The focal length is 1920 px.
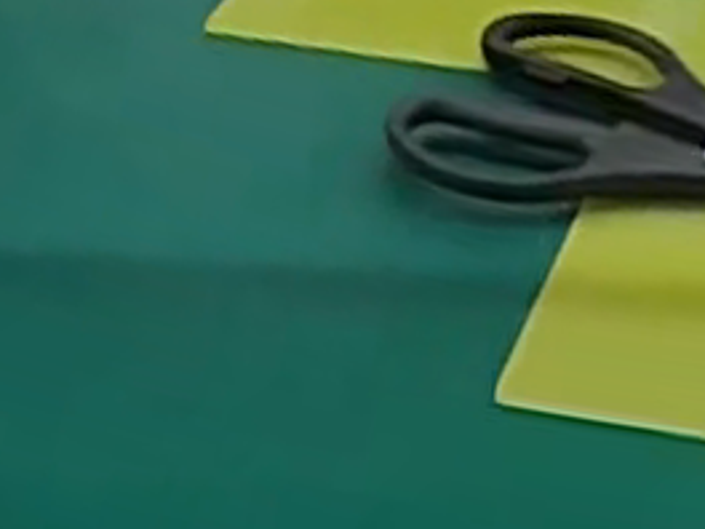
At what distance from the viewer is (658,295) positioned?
485mm

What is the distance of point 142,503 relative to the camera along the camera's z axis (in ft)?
1.48

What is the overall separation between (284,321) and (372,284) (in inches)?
0.98

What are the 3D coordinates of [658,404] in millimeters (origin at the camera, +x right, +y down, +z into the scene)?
(73, 34, 455)

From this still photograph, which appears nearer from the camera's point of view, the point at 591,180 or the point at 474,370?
the point at 474,370

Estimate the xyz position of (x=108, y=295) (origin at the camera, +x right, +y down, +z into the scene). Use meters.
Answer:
(-0.063, 0.008, 0.508)

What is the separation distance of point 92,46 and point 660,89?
0.600ft

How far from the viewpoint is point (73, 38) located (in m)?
0.62

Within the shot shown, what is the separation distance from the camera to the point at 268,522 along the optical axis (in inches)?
17.49

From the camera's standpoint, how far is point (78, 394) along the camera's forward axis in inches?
18.87

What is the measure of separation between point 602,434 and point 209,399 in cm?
9.6

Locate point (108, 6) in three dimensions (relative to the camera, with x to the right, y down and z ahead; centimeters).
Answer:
(-7.9, -8.4, 63.1)

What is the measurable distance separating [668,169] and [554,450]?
0.346ft

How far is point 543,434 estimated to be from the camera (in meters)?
0.46

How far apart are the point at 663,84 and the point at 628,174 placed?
45 mm

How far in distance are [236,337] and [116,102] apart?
12.2 centimetres

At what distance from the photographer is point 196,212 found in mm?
530

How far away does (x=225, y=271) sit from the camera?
20.09 inches

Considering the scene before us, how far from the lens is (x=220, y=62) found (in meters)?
0.59
